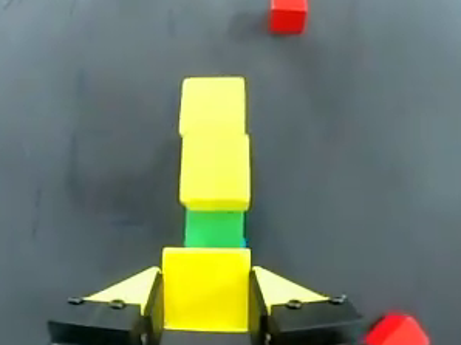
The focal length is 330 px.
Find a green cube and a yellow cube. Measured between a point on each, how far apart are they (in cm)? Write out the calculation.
Green cube: pixel (209, 228), depth ≈ 16.4 cm
Yellow cube: pixel (206, 280), depth ≈ 10.4 cm
Offset across the image ≈ 0.4 cm
Depth offset = 16.4 − 10.4 = 6.0 cm
Distance = √(offset across the image² + depth offset²) = √(0.4² + 6.0²) = 6.0 cm
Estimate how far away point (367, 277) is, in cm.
19.7
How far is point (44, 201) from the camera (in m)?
0.243
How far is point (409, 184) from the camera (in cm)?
21.4
